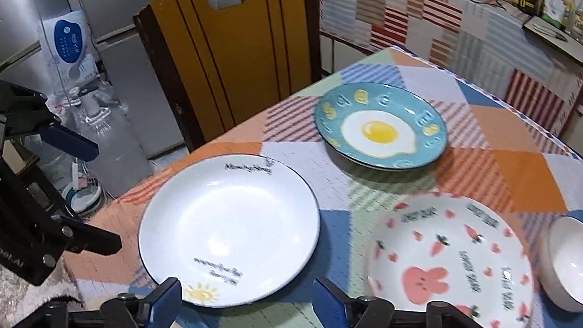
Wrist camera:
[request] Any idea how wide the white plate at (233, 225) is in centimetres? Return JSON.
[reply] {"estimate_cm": 19.8}
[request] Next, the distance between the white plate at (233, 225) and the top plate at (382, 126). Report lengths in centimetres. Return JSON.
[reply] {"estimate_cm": 26.9}
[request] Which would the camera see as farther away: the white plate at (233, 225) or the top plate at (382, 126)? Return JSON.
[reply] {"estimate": "top plate"}
